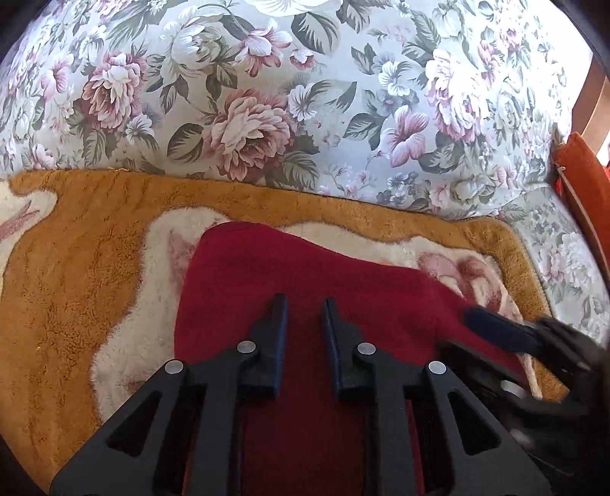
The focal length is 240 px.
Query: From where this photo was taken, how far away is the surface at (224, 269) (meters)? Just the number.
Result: 0.115
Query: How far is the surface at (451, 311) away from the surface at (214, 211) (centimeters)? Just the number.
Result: 19.5
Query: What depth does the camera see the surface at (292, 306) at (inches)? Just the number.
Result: 4.4
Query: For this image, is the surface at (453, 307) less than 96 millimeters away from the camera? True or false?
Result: false
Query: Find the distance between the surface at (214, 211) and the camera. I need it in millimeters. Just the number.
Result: 182
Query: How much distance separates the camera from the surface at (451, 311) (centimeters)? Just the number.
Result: 13.4
